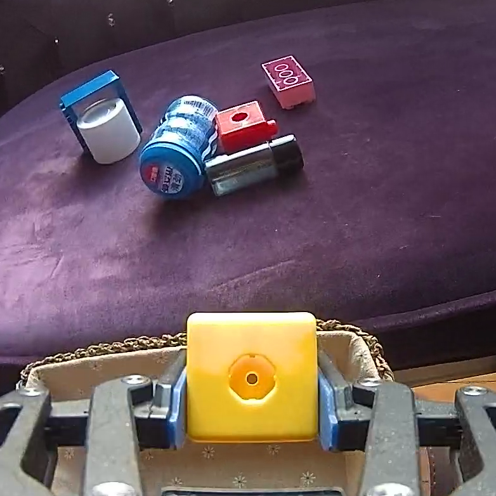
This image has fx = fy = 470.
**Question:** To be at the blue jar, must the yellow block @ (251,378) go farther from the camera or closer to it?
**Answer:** farther

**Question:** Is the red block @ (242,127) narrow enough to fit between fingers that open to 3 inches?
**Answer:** yep

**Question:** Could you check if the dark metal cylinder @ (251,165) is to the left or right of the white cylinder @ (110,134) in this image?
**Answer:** right

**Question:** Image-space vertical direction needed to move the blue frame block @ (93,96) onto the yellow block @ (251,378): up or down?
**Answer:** down

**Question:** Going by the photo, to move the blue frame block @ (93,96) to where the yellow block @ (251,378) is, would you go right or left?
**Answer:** right

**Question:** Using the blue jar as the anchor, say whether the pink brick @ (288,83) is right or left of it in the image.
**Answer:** right

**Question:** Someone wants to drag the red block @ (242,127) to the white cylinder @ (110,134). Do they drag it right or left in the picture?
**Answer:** left

